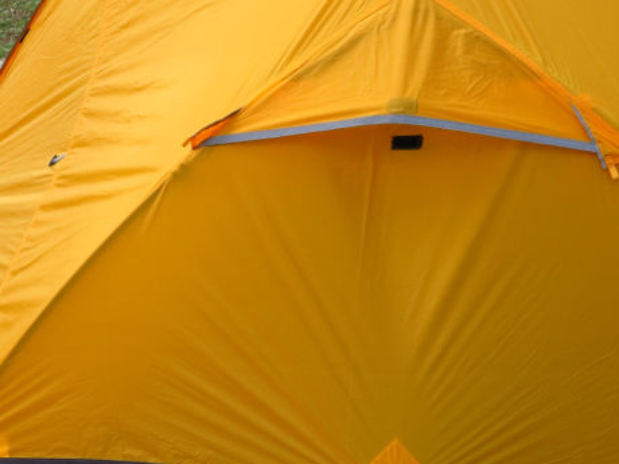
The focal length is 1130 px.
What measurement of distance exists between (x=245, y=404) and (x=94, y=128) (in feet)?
2.89

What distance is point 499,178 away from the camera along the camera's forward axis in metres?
2.62

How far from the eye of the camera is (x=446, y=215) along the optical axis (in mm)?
2628

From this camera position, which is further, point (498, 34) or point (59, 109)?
point (59, 109)

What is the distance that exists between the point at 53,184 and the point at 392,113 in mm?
997

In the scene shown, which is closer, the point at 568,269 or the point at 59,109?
the point at 568,269

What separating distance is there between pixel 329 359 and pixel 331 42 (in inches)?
30.0

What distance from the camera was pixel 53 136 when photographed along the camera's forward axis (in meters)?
3.31

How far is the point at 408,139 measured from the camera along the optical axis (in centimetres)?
263

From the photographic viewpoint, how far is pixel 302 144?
270 centimetres

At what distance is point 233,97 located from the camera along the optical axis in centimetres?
278

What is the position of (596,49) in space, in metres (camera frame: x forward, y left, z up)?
(2.74, -0.72, 0.46)

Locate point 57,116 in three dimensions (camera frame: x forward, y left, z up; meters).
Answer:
(3.35, 0.73, 0.34)

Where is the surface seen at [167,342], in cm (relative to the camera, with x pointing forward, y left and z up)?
(276, 33, -26)

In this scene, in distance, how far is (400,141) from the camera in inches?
104

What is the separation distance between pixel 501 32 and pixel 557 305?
0.68 meters

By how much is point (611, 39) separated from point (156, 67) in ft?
3.96

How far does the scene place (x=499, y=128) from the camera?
2586 millimetres

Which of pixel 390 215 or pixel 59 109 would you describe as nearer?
pixel 390 215

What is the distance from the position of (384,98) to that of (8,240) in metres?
1.26

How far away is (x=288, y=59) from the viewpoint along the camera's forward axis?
2.76m
